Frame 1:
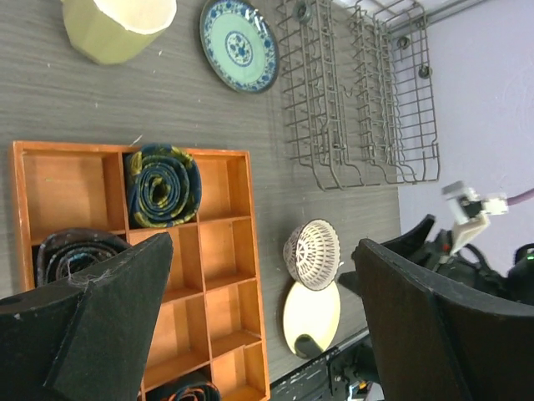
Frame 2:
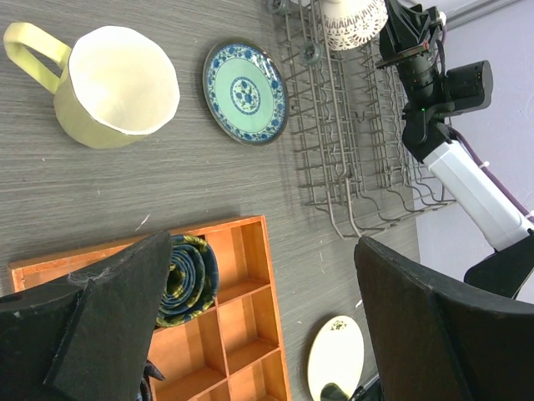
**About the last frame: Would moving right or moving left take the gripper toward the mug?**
Left

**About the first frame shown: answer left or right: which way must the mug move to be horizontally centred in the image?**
Right

